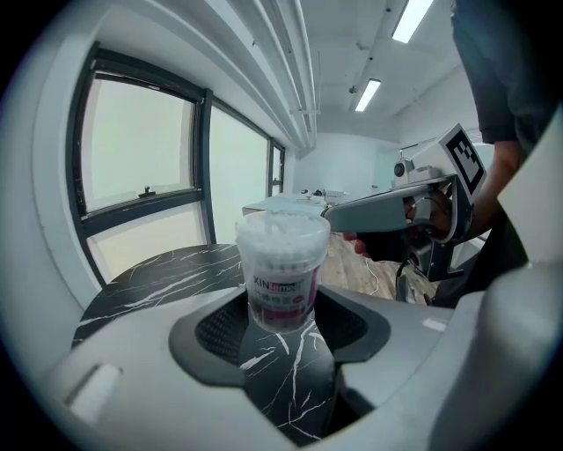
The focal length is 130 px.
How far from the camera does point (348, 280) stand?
134.5 centimetres

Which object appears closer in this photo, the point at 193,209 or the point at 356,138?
the point at 193,209

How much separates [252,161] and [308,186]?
2527 millimetres

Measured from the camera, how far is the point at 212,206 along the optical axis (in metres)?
1.230

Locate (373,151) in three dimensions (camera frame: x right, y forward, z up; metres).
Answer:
(2.879, 3.380, 2.182)

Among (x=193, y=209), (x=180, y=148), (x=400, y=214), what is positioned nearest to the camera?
(x=400, y=214)

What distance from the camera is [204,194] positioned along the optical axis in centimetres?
101.1

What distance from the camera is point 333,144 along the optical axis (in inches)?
142.60

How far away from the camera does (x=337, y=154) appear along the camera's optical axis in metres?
3.684

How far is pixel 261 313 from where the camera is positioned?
0.089 m

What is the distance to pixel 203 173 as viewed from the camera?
95.6 cm

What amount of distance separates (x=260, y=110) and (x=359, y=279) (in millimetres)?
2256

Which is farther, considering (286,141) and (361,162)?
(361,162)

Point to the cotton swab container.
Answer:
[281, 264]

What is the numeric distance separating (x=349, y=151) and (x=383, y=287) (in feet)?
12.747

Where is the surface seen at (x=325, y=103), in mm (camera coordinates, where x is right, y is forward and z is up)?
(1255, 2973, 3377)

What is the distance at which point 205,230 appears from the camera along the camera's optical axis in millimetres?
1131

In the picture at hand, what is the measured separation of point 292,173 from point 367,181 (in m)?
2.417
